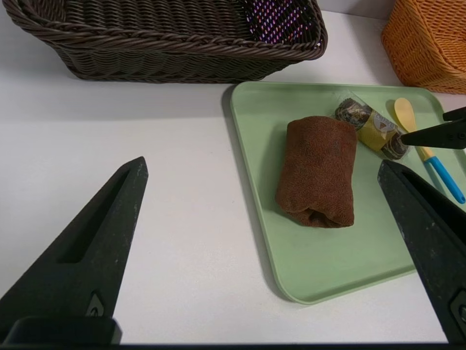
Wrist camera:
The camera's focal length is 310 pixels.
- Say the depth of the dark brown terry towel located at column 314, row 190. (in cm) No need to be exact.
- approximately 31 centimetres
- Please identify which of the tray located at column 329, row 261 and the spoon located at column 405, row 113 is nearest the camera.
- the tray
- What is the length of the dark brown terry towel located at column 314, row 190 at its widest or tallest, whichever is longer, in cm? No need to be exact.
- approximately 12 centimetres
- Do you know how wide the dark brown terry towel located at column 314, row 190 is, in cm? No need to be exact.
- approximately 8 centimetres
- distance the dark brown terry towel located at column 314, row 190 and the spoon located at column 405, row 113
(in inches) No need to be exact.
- approximately 11 inches
